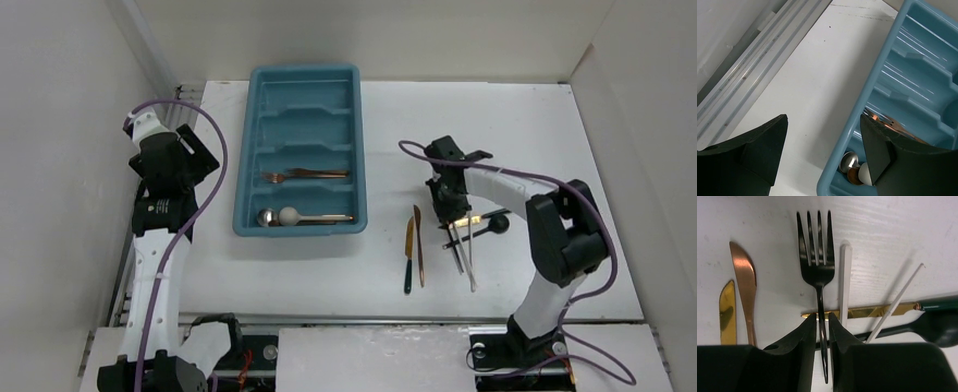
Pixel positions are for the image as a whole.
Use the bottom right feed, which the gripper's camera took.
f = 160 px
| the black spoon seen at 937,328 → the thin white stick seen at 896,303 length | 5.6 cm |
| estimated depth of the thin white stick seen at 896,303 | 15.5 cm |
| range to the copper knife seen at 744,289 | 13.4 cm |
| the spot at pixel 821,265 depth from viewpoint | 12.5 cm |
